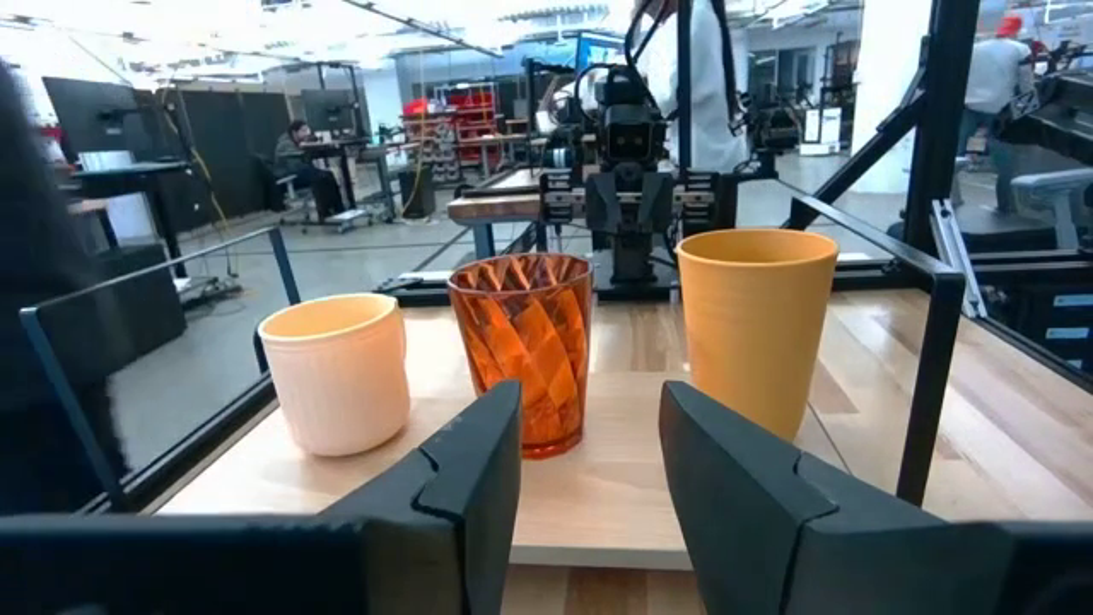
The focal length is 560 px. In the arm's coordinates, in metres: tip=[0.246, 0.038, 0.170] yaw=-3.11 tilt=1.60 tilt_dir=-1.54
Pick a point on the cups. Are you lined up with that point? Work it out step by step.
Cups: at (520, 349)
Where the gripper would land if lowered vertically: below the image
Error right in the image ≈ -0.036 m
Error up in the image ≈ 0.203 m
Image right, in the arm's axes = (cos(yaw), sin(yaw)) = (cos(-3.11), sin(-3.11)) = (-1.000, -0.032)
Image up, in the arm's axes = (-sin(yaw), cos(yaw)) = (0.032, -1.000)
Move = error right × image right + error up × image up = -0.036 × (-1.000, -0.032) + 0.203 × (0.032, -1.000) = (0.042, -0.202) m
Goal = tip + move = (0.246, 0.038) + (0.042, -0.202) = (0.288, -0.164) m
Distance to move = √(0.042² + (-0.202)²) = 0.206 m
Lined up (within 0.02 m)? 0.206 ≥ 0.02, so no
